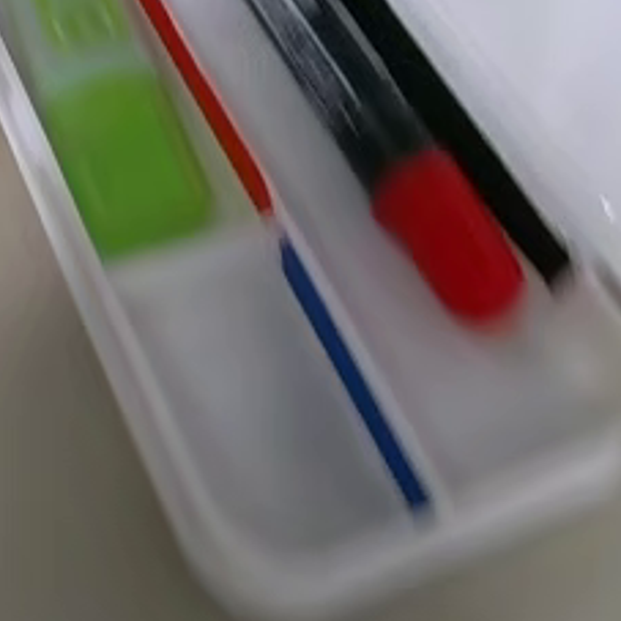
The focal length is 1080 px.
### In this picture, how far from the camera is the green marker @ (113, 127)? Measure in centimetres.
21.5

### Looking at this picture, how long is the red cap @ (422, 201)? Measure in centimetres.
3.5

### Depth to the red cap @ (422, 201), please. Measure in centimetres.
21.0

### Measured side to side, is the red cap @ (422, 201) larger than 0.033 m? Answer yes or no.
no

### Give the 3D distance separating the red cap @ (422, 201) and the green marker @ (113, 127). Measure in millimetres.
62

